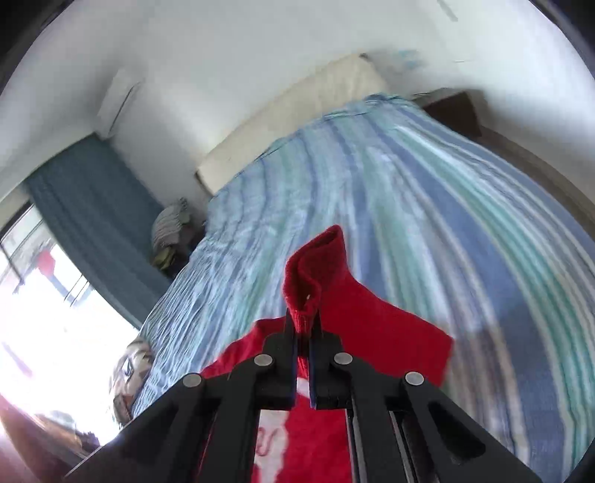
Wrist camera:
- Distance of the surface at column 176, row 120 from the lens?
- 5.2ft from the camera.
- For this image, is the surface at column 195, row 89 less than 10ft away from the camera?
- yes
- Say the depth of the surface at column 345, row 66.
- I'd estimate 3.5ft.
- Ranking the surface at column 409, row 305 and the surface at column 137, row 275 by distance from the camera, which comes out farther?
- I'd go with the surface at column 137, row 275.
- Taking 3ft as the threshold, is the surface at column 146, row 259 beyond it from the camera?
- yes
